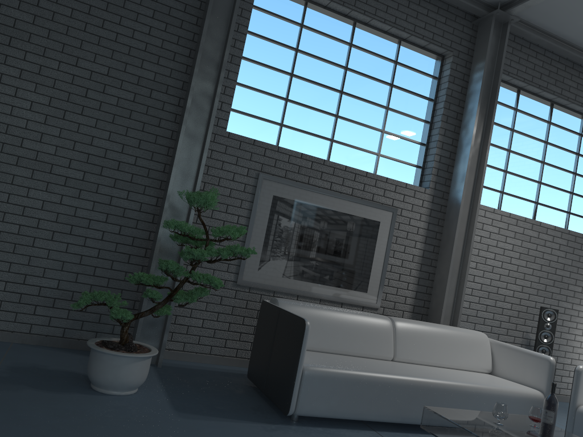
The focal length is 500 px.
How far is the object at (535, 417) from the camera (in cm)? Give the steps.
Edge pixels: (536, 406), (534, 429)
Real size ≈ 14.2 cm
Size in pixels = sqrt((536 - 534)^2 + (429 - 406)^2) = 23 px
Distance from the camera = focal length * real size / size in pixels = 500 * 14.2 / 23 = 308.7 cm
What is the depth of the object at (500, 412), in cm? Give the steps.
Edge pixels: (498, 402), (498, 426)
Real size ≈ 14.3 cm
Size in pixels = 426 - 402 = 24 px
Distance from the camera = focal length * real size / size in pixels = 500 * 14.3 / 24 = 297.9 cm
